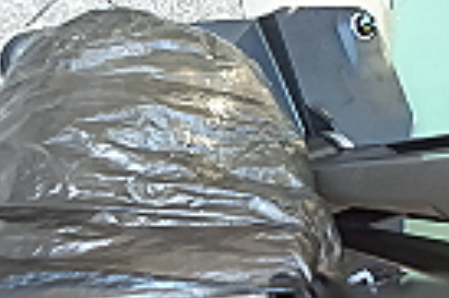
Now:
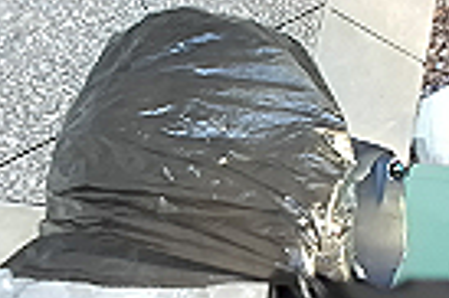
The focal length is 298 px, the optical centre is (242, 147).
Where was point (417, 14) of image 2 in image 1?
out of view
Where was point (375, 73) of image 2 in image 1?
out of view
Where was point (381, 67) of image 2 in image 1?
out of view
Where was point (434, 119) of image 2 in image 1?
out of view
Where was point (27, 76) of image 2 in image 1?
out of view
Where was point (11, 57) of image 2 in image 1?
out of view
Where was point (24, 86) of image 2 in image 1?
out of view
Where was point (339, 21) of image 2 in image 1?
out of view
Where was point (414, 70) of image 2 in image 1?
out of view
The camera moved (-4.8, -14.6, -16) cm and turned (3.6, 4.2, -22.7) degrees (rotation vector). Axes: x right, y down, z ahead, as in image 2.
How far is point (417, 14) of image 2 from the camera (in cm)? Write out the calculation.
Match in image 1: out of view, so can't triangulate
Depth by eye ~ 124.6 cm
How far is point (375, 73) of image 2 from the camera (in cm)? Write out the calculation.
Match in image 1: out of view, so can't triangulate
Depth by eye ~ 113.9 cm
